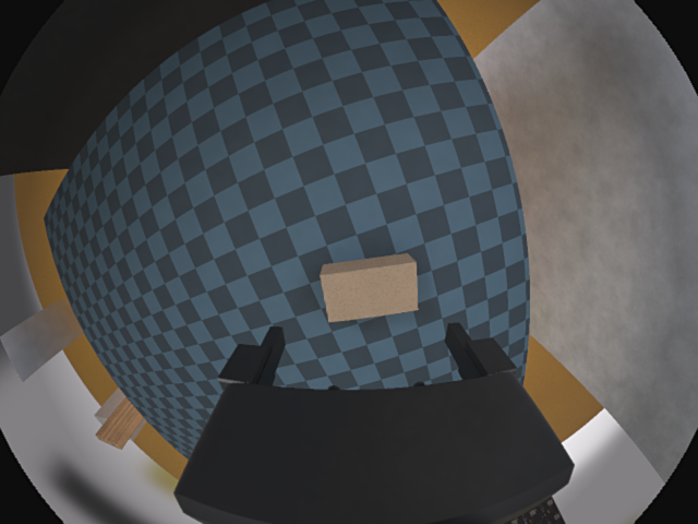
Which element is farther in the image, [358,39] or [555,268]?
[555,268]

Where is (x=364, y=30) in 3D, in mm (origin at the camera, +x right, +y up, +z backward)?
(17, 253, -175)

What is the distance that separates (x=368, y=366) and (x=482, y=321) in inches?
6.30

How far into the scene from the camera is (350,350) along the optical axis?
0.280 m

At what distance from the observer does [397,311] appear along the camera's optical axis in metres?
0.227

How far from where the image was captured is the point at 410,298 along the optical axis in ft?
0.732

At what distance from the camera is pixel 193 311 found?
26.6 cm

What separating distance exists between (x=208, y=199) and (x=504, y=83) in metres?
0.712

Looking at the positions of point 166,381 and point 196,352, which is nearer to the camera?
point 196,352

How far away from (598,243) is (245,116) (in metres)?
0.677

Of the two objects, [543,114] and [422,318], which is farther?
[543,114]

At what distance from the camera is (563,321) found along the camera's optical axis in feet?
1.645

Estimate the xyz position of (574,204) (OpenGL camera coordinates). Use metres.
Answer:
(0.520, 0.132, -0.371)

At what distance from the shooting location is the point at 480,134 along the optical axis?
0.210 m

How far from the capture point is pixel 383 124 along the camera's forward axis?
21.0 cm

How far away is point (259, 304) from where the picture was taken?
26.2 centimetres

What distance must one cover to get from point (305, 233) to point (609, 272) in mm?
617
